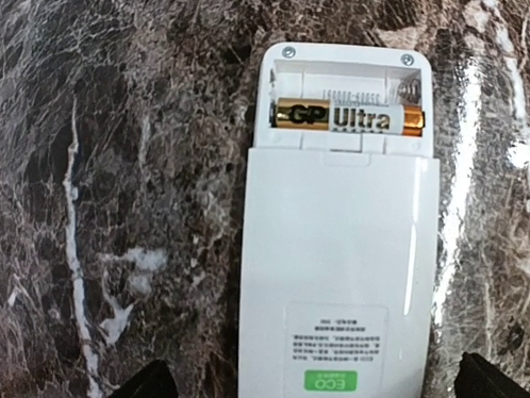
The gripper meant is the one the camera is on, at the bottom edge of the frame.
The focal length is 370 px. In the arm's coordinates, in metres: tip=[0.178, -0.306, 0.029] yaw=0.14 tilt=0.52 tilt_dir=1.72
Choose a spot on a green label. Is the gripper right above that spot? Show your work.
Green label: pixel (318, 380)
Where the gripper would land: (317, 379)
Gap right in the image ≈ 0.001 m
Gap up in the image ≈ -0.001 m
Image right, in the arm's axes = (cos(yaw), sin(yaw)) = (cos(0.14), sin(0.14)) = (0.990, 0.140)
Image up, in the arm's axes = (-sin(yaw), cos(yaw)) = (-0.140, 0.990)
Move = gap right × image right + gap up × image up = 0.001 × (0.990, 0.140) + (-0.001) × (-0.140, 0.990) = (0.001, -0.001) m
Goal = tip + move = (0.178, -0.306) + (0.001, -0.001) = (0.179, -0.307) m
Length of the move = √(0.001² + (-0.001)²) = 0.001 m
Lined up (within 0.02 m)? 0.001 < 0.02, so yes
